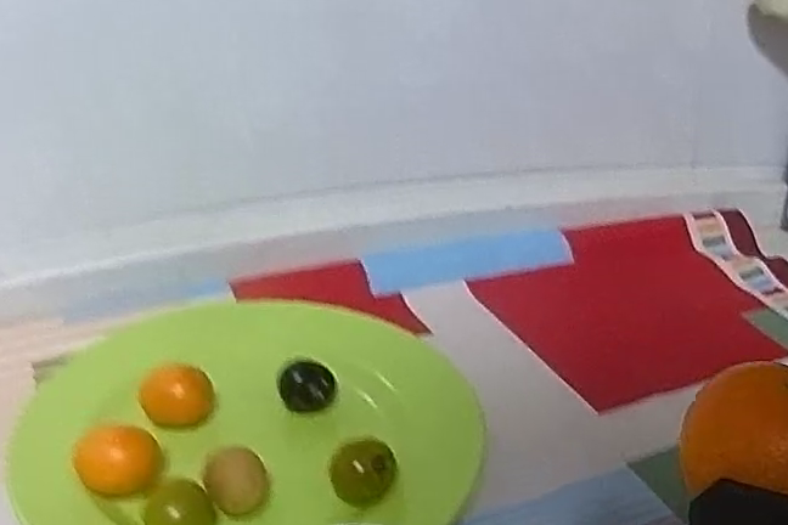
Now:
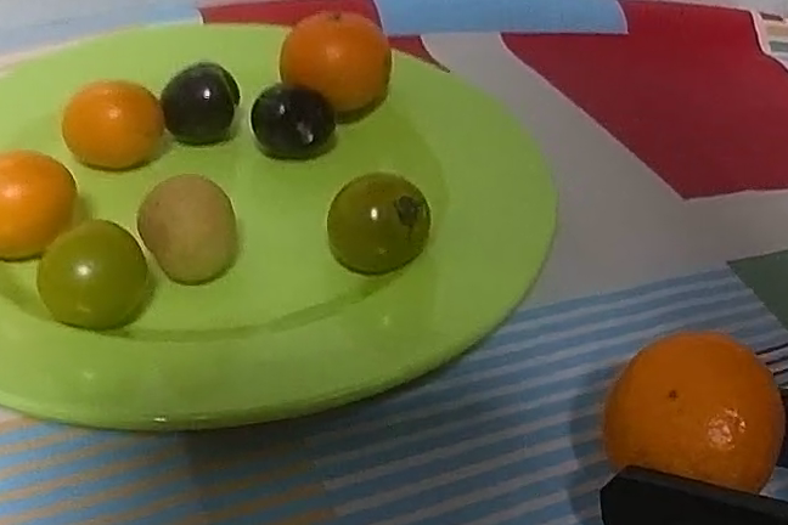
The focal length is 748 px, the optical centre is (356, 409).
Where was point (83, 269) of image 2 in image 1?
[173, 512]
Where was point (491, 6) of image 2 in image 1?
[458, 256]
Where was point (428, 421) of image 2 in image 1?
out of view
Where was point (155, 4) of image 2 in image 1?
[195, 280]
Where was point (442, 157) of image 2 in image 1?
[409, 409]
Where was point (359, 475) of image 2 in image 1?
out of view
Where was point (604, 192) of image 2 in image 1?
[535, 418]
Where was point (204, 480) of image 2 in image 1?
out of view
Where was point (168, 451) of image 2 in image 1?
out of view
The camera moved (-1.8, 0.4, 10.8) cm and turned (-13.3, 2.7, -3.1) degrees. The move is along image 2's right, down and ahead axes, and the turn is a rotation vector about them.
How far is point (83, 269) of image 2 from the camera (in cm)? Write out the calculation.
Match in image 1: (173, 512)
Lens distortion: too large to triangulate
Estimated depth ≈ 17.2 cm
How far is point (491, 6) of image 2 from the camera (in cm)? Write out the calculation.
Match in image 1: (458, 256)
Lens distortion: too large to triangulate
Estimated depth ≈ 35.3 cm
